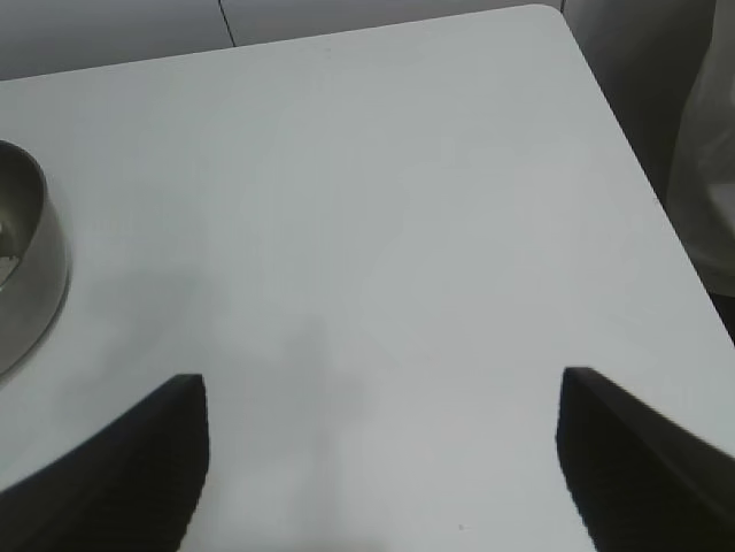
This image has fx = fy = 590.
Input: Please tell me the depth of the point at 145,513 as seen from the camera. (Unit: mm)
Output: about 93 millimetres
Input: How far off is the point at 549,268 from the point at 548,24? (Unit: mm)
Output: about 303 millimetres
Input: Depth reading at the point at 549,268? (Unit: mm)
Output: about 383 millimetres
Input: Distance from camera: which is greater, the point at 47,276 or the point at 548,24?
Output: the point at 548,24
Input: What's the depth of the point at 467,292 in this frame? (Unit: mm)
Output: about 376 millimetres
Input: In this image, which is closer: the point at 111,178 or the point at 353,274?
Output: the point at 353,274
